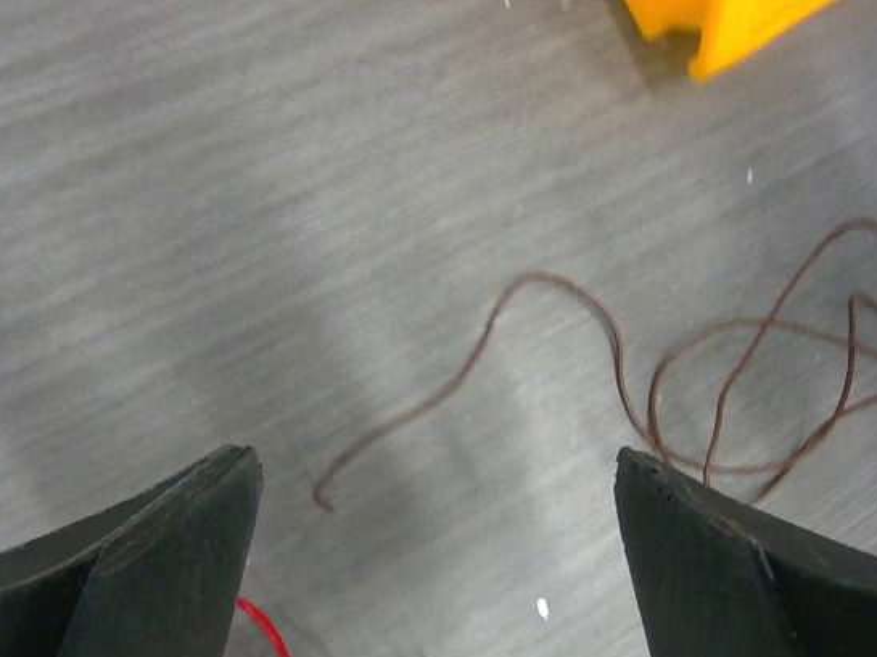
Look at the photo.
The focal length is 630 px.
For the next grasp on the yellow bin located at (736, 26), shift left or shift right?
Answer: right
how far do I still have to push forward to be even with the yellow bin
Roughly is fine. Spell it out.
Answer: twelve centimetres
